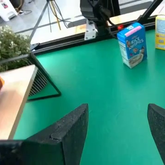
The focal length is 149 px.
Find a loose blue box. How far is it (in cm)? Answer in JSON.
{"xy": [132, 44], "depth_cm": 43.5}
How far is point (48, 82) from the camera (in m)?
0.550
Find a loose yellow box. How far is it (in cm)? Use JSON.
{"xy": [164, 31], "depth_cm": 45.4}
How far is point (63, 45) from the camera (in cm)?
65.9
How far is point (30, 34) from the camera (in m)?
2.773
